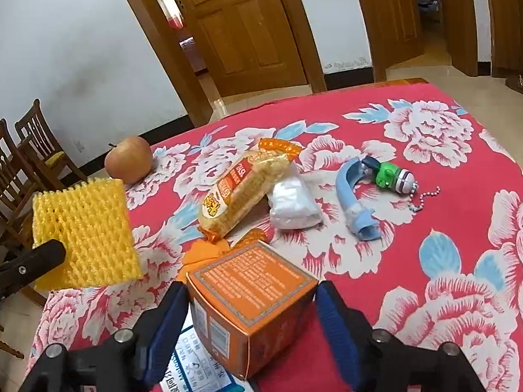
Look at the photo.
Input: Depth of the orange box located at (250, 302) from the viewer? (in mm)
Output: I'd say 102 mm.
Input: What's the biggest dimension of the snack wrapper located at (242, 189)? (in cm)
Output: Probably 9.7 cm.
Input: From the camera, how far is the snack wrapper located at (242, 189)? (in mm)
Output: Looks like 189 mm.
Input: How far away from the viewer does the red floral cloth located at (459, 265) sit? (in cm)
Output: Estimated at 12.3 cm.
